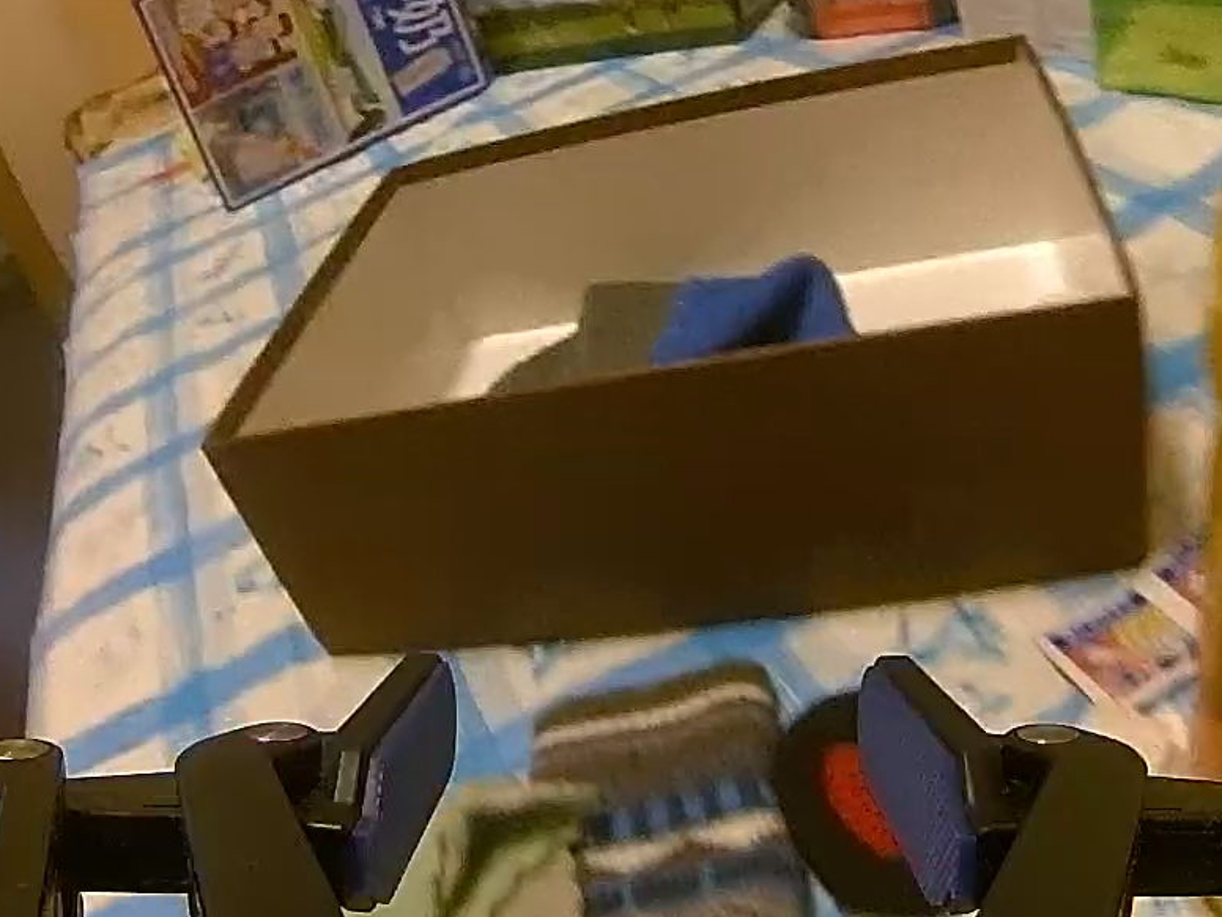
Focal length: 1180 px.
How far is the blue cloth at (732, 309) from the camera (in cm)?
52.6
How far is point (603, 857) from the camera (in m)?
0.346
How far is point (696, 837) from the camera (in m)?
0.342
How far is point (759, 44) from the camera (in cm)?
98.7
